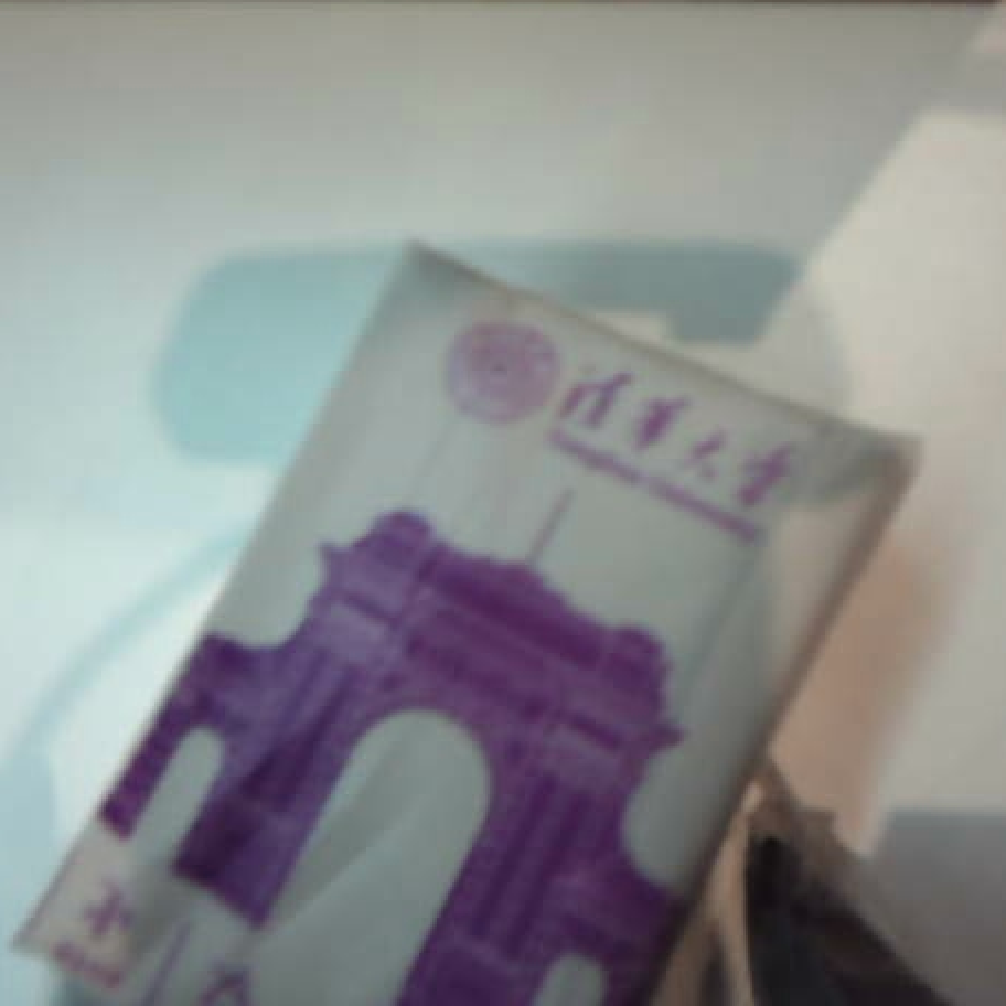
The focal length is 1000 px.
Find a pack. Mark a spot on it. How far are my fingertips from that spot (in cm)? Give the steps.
Where the fingertips would meet: at (357, 880), depth ≈ 9.5 cm
Pack: at (493, 720), depth ≈ 8.6 cm
Ahead = object depth - fingertip depth = 8.6 - 9.5 = -0.9 cm
Right of the fingertips ≈ 1.2 cm
Down from the fingertips ≈ -1.7 cm
Straight-line distance = √(ahead² + right² + down²) = √((-0.9)² + 1.2² + (-1.7)²) = 2.3 cm
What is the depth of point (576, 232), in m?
0.129
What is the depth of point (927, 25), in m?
0.129
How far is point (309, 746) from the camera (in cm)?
8.7
